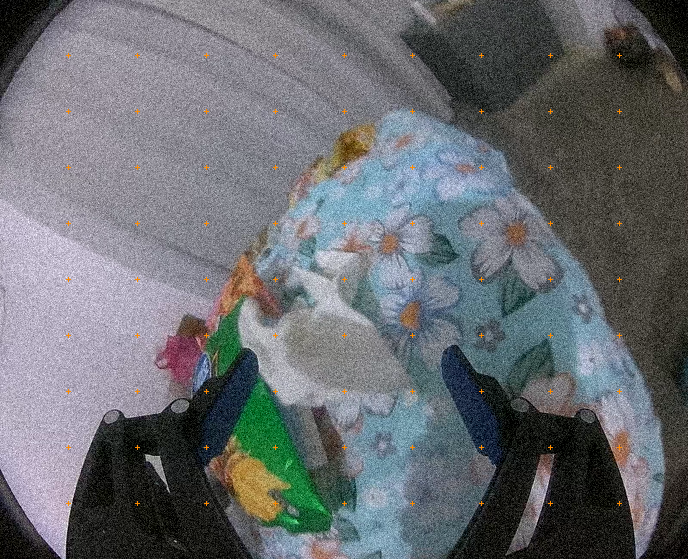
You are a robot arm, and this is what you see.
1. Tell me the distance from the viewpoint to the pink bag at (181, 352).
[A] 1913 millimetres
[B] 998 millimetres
B
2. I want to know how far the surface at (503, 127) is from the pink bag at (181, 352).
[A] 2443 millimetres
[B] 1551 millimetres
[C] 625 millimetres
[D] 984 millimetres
B
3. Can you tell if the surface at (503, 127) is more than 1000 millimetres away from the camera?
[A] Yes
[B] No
B
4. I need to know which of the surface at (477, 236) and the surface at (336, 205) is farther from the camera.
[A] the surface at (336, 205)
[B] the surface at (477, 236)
A
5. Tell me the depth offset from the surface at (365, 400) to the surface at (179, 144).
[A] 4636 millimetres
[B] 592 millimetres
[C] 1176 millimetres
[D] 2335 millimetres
B
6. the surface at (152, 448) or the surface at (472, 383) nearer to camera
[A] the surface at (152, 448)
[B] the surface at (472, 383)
A
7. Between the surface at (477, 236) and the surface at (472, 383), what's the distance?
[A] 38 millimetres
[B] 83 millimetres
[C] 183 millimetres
B
